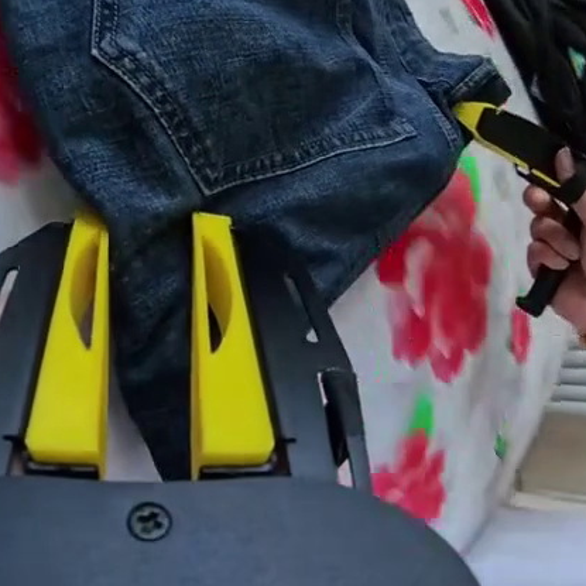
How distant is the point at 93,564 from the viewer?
43 millimetres

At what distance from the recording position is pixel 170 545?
4.8 centimetres

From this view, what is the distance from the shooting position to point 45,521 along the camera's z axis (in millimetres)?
44

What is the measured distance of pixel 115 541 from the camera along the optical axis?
0.046 m

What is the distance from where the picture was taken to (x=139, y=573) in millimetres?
44
